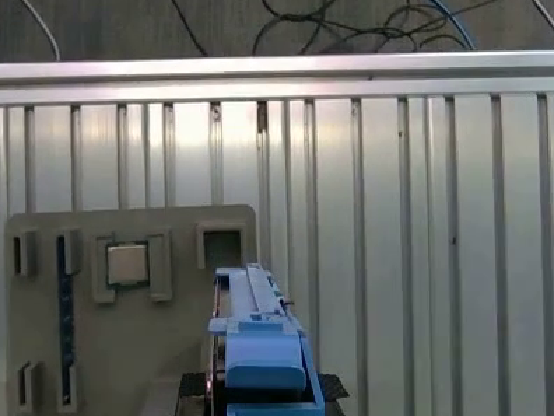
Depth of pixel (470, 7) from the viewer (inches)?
53.5 inches.
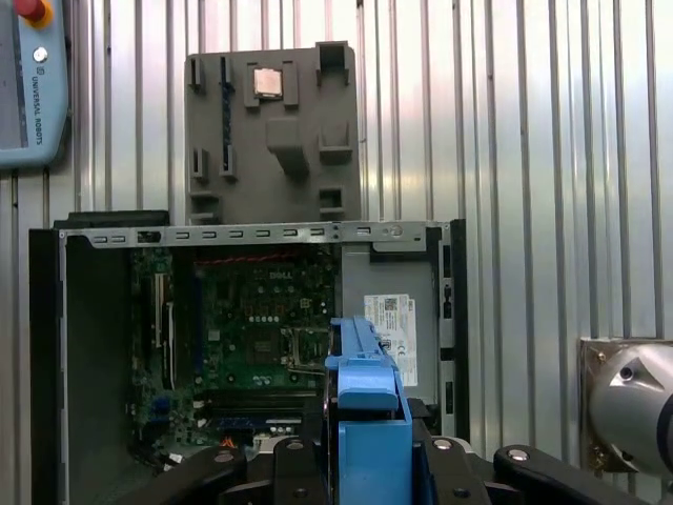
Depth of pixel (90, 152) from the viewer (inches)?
20.5 inches.
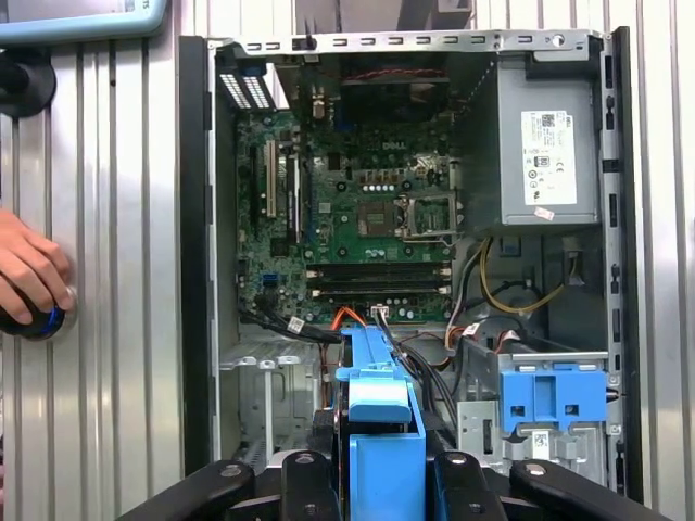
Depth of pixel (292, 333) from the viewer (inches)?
17.0 inches.
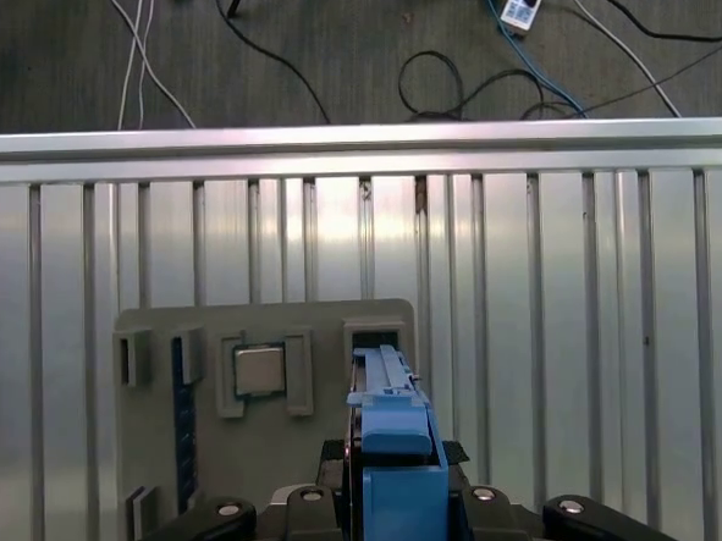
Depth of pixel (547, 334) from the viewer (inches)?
13.6 inches.
